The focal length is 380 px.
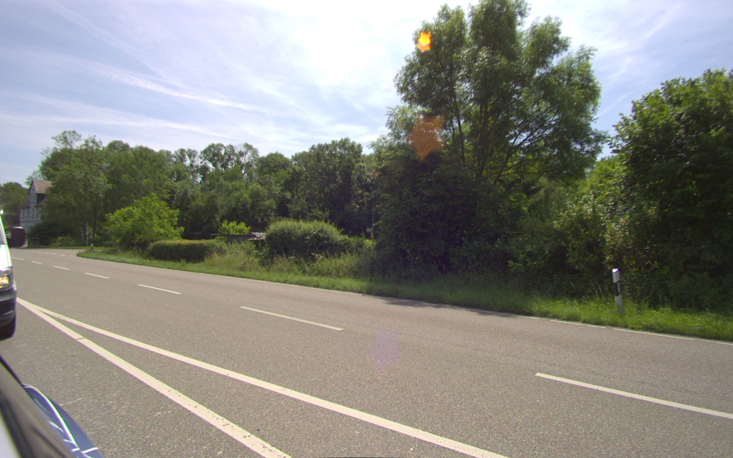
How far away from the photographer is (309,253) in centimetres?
1720

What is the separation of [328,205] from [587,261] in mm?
55021

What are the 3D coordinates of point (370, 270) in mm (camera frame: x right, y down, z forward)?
(323, 1455, 13504)

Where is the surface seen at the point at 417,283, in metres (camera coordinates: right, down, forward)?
(1.67, 1.57, 11.13)

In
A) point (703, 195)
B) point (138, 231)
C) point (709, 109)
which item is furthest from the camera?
point (138, 231)

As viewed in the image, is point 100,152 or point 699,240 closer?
point 699,240

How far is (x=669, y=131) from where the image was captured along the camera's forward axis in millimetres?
8606

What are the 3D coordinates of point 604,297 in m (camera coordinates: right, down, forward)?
(5.59, 1.56, 8.72)

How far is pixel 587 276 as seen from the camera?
9.39 m

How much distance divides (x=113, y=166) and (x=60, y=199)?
8644 millimetres

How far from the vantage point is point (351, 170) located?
6433 centimetres

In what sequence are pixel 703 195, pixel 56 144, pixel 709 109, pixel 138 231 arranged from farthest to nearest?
pixel 56 144 → pixel 138 231 → pixel 703 195 → pixel 709 109

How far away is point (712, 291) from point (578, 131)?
5921mm

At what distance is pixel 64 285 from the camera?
12.1 m

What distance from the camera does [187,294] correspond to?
10.1m

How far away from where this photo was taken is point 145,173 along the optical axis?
59.0 meters

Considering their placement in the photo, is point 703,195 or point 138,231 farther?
point 138,231

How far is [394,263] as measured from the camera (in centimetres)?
1328

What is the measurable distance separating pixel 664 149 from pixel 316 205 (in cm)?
5955

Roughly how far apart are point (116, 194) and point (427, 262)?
57.9 metres

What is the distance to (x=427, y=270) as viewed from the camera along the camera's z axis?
42.1 ft

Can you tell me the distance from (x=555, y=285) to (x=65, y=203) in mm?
71878
